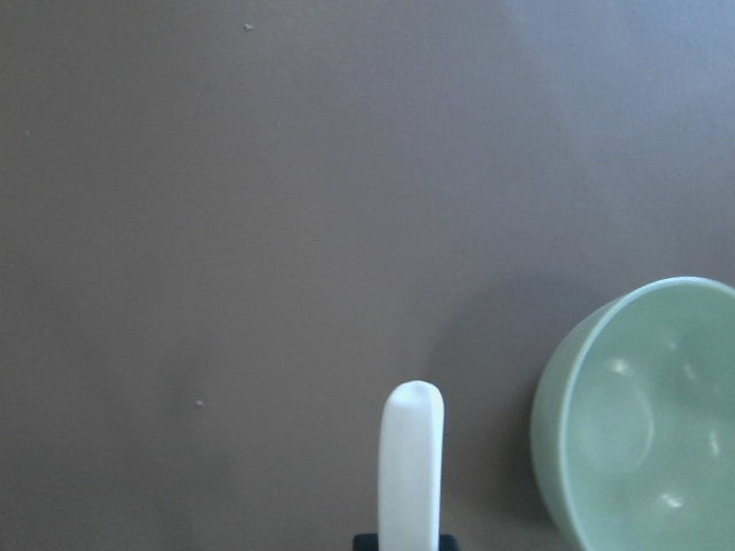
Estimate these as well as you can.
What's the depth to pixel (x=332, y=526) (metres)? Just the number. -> 0.236
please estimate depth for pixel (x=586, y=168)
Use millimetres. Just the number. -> 298
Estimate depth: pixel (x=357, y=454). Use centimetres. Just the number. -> 24.3
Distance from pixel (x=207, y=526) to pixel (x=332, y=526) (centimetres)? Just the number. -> 5.3
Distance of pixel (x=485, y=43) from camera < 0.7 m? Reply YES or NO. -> YES.
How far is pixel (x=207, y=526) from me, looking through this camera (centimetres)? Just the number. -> 22.2
